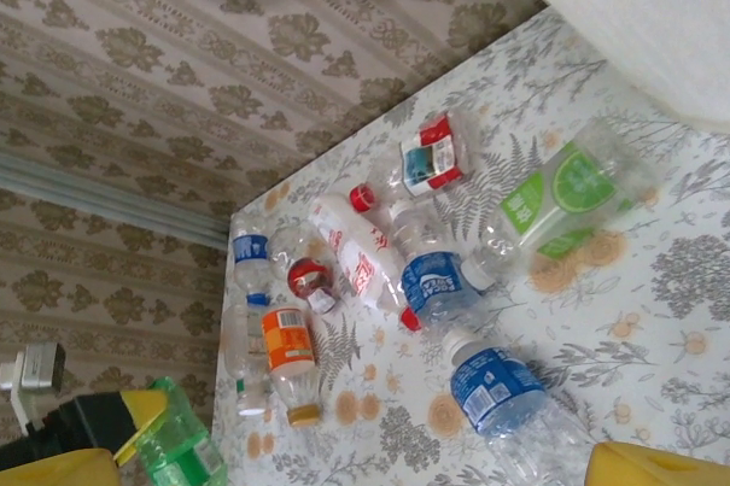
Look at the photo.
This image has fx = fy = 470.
- If I put my fingers on the right side of the green plastic bottle at (181, 458), from the camera's view, are they between the green plastic bottle at (181, 458) and the blue-labelled bottle at (535, 440)?
1) no
2) yes
- 2) yes
- Facing the lens head-on, would the green plastic bottle at (181, 458) be off to your right or left?
1) right
2) left
- 1) right
- Shifting the gripper to the camera's right: is that moving closer to the blue-labelled bottle at (535, 440)?
1) yes
2) no
- 1) yes
